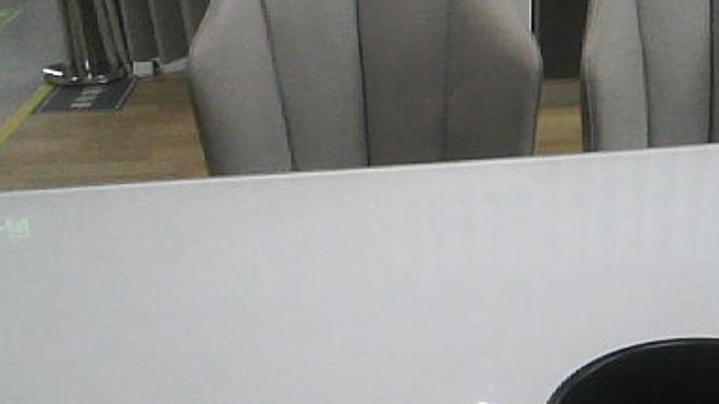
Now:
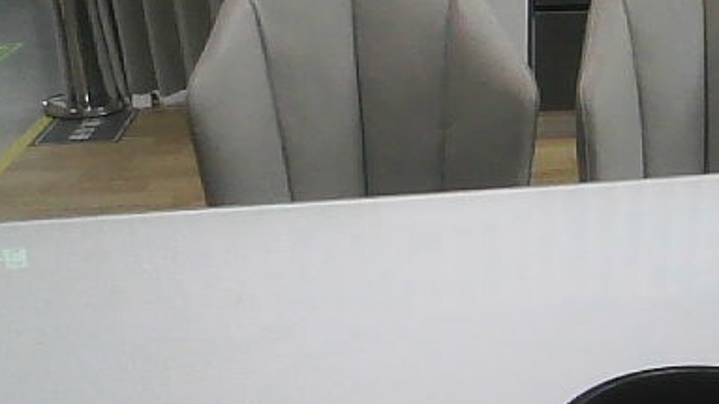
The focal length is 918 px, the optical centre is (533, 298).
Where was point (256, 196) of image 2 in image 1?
[257, 166]
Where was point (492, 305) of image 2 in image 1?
[495, 276]
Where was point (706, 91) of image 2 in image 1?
[712, 58]
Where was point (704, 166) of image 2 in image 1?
[709, 135]
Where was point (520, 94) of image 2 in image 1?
[523, 62]
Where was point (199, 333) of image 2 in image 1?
[201, 304]
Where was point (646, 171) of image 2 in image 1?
[650, 141]
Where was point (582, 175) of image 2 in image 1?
[586, 145]
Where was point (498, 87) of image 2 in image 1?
[501, 55]
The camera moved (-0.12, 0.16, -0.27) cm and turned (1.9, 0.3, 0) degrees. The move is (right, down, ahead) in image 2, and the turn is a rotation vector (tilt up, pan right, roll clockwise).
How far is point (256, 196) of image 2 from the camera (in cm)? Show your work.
Same point in image 1: (257, 166)
Lens distortion: small
Without the rotation = (257, 166) rotated by (-1.9, -0.3, 0) degrees = (253, 197)
Shift in x = 253 - 256 = -3 px, too small to triangulate
Depth ≈ 129.1 cm
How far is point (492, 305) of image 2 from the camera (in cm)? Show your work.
Same point in image 1: (495, 276)
Lens distortion: small
Without the rotation = (495, 276) rotated by (-1.9, -0.3, 0) degrees = (490, 306)
Shift in x = 490 - 492 = -2 px, too small to triangulate
Depth ≈ 72.8 cm
